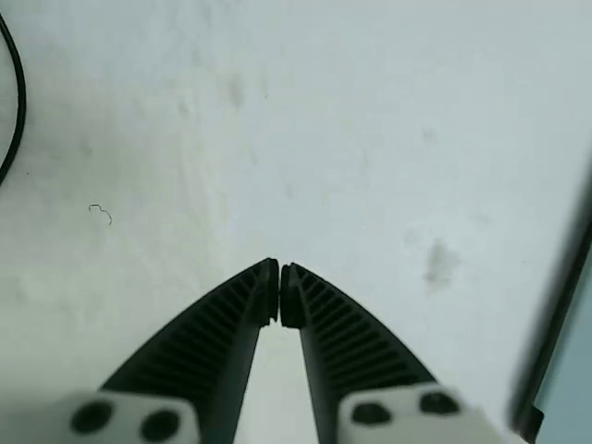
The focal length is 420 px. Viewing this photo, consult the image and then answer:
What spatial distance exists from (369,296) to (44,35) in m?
0.22

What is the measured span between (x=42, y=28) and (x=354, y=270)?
20.5 cm

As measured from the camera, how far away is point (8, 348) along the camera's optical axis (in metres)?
0.23

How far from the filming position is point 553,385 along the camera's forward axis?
0.26 metres

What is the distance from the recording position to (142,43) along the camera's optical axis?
0.689 feet

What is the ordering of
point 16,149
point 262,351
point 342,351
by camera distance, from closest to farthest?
point 342,351 < point 16,149 < point 262,351

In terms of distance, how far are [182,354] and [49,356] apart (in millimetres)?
184

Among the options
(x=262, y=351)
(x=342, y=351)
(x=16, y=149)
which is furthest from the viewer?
(x=262, y=351)

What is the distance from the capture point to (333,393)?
85mm

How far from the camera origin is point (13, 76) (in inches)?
8.08

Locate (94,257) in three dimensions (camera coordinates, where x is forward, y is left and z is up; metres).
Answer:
(0.226, 0.114, -0.019)

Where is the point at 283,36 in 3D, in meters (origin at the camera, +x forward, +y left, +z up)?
(0.218, 0.012, 0.097)

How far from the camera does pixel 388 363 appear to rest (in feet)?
0.30

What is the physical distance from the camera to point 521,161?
0.809ft

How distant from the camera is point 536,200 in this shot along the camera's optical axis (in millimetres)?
252

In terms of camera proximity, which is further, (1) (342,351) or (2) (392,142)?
(2) (392,142)

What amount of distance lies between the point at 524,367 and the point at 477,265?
0.08 m

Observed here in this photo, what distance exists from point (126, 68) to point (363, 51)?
0.404 ft

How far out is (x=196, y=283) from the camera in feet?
0.77

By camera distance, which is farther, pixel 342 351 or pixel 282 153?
pixel 282 153

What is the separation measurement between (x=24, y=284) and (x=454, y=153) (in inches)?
9.74

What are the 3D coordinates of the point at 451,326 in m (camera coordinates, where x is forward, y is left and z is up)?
(0.260, -0.090, -0.065)

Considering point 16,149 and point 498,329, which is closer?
point 16,149
